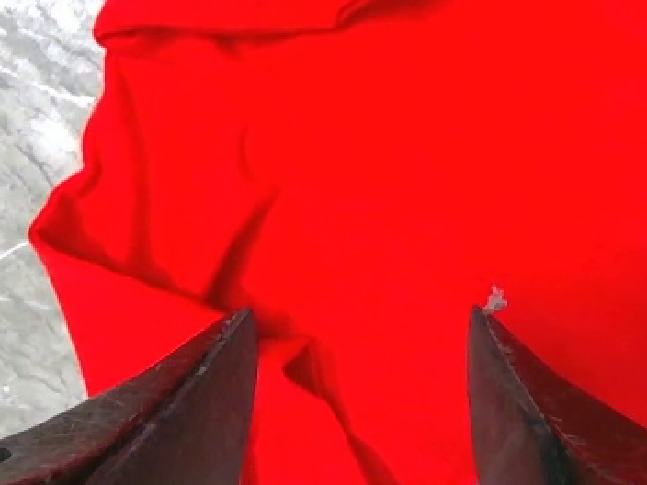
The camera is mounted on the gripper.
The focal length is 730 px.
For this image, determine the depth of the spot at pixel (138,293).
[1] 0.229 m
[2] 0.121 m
[1] 0.229 m
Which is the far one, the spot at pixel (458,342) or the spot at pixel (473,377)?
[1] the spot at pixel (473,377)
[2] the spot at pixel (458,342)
[2] the spot at pixel (458,342)
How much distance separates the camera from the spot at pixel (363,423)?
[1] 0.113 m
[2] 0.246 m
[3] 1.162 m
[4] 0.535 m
[2] 0.246 m
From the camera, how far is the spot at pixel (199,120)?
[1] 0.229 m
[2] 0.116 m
[1] 0.229 m
